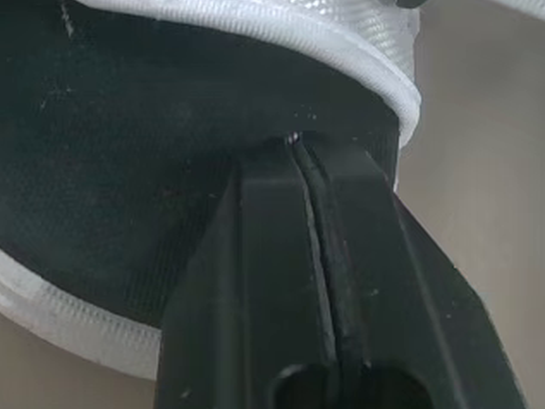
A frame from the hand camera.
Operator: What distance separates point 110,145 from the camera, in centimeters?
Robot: 9.8 centimeters
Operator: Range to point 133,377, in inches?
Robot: 4.1 inches
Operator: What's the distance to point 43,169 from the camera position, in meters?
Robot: 0.096 meters
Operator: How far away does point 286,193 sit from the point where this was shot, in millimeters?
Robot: 73 millimeters
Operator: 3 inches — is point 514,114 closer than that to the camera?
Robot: no
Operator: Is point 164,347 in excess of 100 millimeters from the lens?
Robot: no
